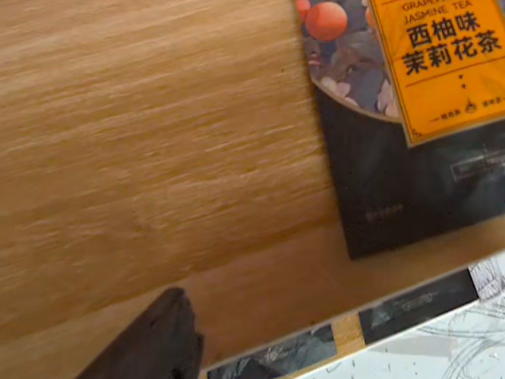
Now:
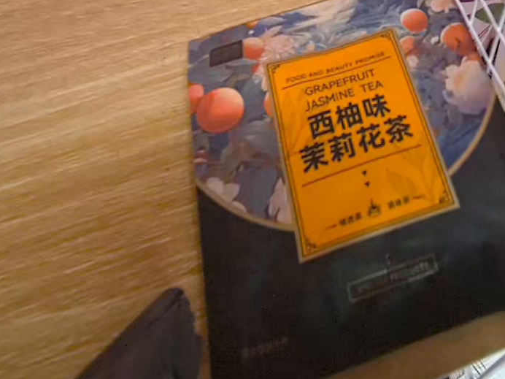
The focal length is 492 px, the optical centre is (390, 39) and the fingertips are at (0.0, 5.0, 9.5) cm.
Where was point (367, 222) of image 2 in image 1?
[465, 117]
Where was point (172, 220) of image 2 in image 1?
[294, 111]
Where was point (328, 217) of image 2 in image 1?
[430, 112]
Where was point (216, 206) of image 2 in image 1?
[331, 100]
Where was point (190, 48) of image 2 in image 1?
out of view
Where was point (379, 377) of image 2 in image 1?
[480, 238]
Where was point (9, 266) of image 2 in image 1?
[157, 144]
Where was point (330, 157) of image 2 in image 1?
[430, 63]
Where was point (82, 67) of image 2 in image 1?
out of view
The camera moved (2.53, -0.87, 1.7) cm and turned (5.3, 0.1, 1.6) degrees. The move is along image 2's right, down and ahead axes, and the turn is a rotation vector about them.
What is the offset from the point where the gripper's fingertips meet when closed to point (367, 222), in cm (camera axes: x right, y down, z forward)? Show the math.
Same point in image 1: (465, 117)
Lens distortion: small
Without the rotation = (465, 117) rotated by (-5.3, -0.1, -1.6) degrees = (468, 162)
Parallax in x = 468 − 367 = 101 px
Pixels from centre = 468 − 390 = 78 px
Depth = (focal length × move right − pixels from centre × move ahead) / parallax = (492 × 2.53 − 78 × 1.7) / 101 = (1244.76 − 132.6) / 101 = 1112.16 / 101 = 11.0 cm
Right of the camera ≈ -0.5 cm
Down from the camera ≈ 3.8 cm
From the fingertips = (right, down, depth) − fingertips = (-0.5, 3.8, 11.0) − (0.0, 5.0, 9.5) = (-0.5, -1.2, 1.5) cm
Between the fingers? no
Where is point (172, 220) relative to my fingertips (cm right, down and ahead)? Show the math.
Same point in image 1: (294, 111)
Lens distortion: small
Without the rotation = (294, 111) rotated by (-5.3, -0.1, -1.6) degrees = (294, 161)
Parallax in x = 294 − 172 = 122 px
Pixels from centre = 294 − 390 = -96 px
Depth = (focal length × move right − pixels from centre × move ahead) / parallax = (492 × 2.53 − (-96) × 1.7) / 122 = (1244.76 − (-163.2)) / 122 = 1407.96 / 122 = 11.5 cm
Right of the camera ≈ -5.1 cm
Down from the camera ≈ 4.0 cm
From the fingertips = (right, down, depth) − fingertips = (-5.1, 4.0, 11.5) − (0.0, 5.0, 9.5) = (-5.1, -1.0, 2.0) cm
Between the fingers? no
